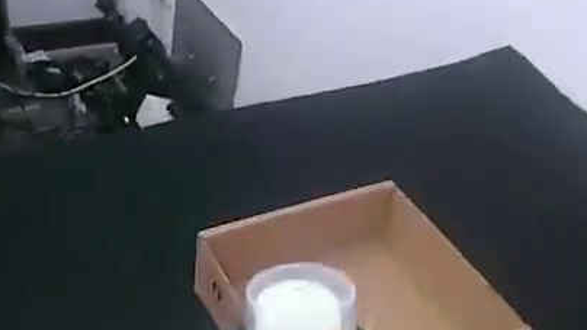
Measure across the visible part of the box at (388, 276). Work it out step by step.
True size: about 21.4 cm
Edge pixels: (199, 234), (508, 304)
Apparent size = sqrt((508 - 199)^2 + (304 - 234)^2) = 317 px
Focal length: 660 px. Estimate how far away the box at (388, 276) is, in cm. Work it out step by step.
Depth = focal length * true size / apparent size = 660 * 21.4 / 317 = 44.6 cm
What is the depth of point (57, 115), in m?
1.469
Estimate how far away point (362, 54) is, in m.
1.012
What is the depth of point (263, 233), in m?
0.469
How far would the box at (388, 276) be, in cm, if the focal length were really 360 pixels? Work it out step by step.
Depth = focal length * true size / apparent size = 360 * 21.4 / 317 = 24.3 cm
